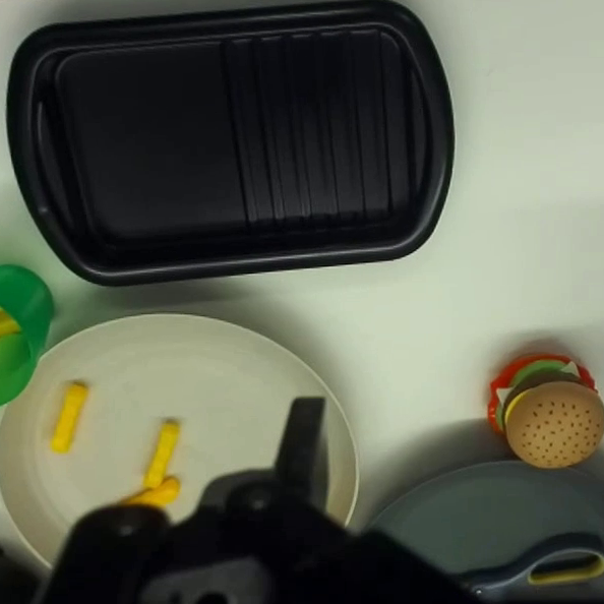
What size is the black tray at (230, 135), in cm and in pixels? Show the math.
Actual span ≈ 25.5 cm
Opposite edges: (13, 161), (451, 126)
Span in the image = √((451 - 13)² + (161 - 126)²) = 439 px
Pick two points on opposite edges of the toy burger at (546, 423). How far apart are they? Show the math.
Actual span ≈ 7.8 cm
Opposite edges: (546, 354), (546, 467)
Span in the image = 467 - 354 = 113 px
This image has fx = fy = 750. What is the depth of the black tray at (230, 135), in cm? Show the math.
Depth = focal length × actual span / span in the image = 750 × 25.5 / 439 = 43.6 cm
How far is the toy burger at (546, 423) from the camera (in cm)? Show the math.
Depth = focal length × actual span / span in the image = 750 × 7.8 / 113 = 51.8 cm
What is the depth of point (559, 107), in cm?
46.5
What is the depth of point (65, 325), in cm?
50.4
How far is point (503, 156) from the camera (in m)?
0.475
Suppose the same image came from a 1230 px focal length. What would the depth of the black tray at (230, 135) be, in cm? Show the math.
Depth = focal length × actual span / span in the image = 1230 × 25.5 / 439 = 71.4 cm
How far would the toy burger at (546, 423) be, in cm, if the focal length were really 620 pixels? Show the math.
Depth = focal length × actual span / span in the image = 620 × 7.8 / 113 = 42.8 cm
